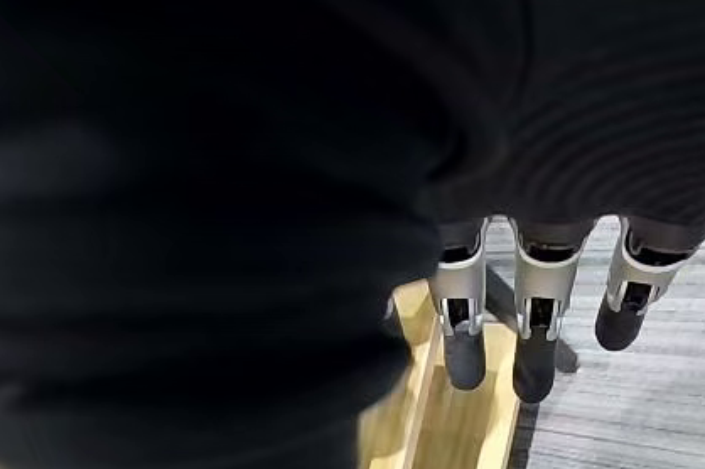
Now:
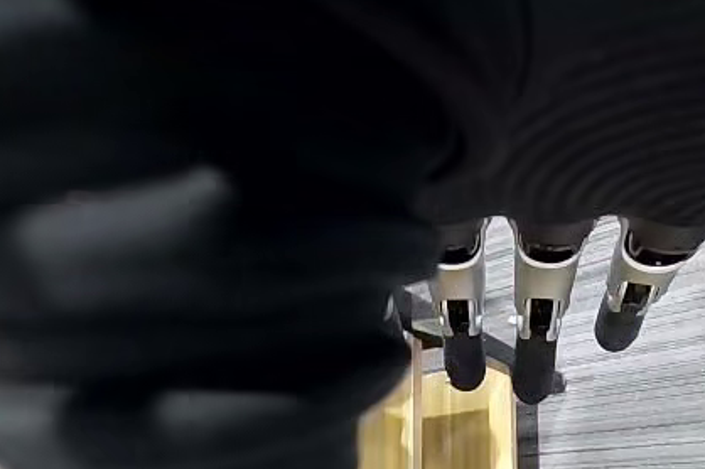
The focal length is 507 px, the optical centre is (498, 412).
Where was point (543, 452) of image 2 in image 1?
[540, 429]
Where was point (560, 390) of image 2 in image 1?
[568, 371]
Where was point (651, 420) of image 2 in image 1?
[655, 423]
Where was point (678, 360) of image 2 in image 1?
[696, 370]
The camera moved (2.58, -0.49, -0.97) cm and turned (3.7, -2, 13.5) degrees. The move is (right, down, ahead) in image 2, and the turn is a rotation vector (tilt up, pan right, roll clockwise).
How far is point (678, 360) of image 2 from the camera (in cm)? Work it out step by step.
Same point in image 1: (696, 370)
Lens distortion: small
Without the rotation = (696, 370) rotated by (-3.7, 2, -13.5) degrees = (704, 355)
Disparity in x = 704 − 678 = 26 px
Pixels from centre = 704 − 498 = 206 px
Depth = (focal length × move right − pixels from centre × move ahead) ÷ disparity = (507 × 2.58 − 206 × (-0.97)) ÷ 26 = (1308.06 − (-199.82)) ÷ 26 = 1507.88 ÷ 26 = 58.0 cm
